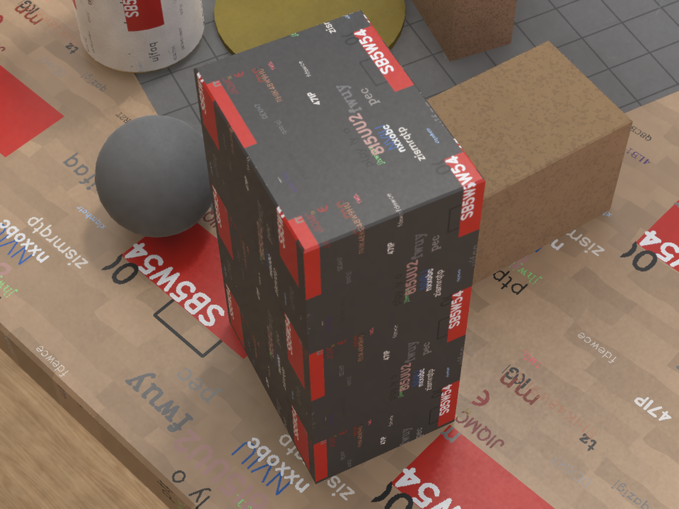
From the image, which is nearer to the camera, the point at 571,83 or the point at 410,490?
the point at 410,490

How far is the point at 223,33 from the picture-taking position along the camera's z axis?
691 mm

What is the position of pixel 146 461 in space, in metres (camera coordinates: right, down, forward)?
(-0.082, 0.088, 0.547)

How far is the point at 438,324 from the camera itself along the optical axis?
0.48m

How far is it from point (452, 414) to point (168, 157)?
16.9 cm

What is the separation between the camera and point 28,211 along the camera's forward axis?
62.6 cm

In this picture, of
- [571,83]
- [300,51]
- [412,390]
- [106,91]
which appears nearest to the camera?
[300,51]

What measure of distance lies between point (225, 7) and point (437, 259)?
305mm

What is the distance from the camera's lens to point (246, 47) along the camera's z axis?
26.97 inches

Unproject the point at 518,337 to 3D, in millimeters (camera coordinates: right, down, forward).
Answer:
(81, 37, 581)

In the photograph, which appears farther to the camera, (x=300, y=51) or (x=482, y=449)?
(x=482, y=449)

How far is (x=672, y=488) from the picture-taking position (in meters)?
0.54

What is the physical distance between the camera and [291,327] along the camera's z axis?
0.47 meters

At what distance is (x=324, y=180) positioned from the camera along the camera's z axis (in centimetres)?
42.4

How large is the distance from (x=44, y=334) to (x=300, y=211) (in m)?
0.21

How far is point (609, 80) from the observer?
674mm

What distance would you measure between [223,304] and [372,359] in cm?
13.2
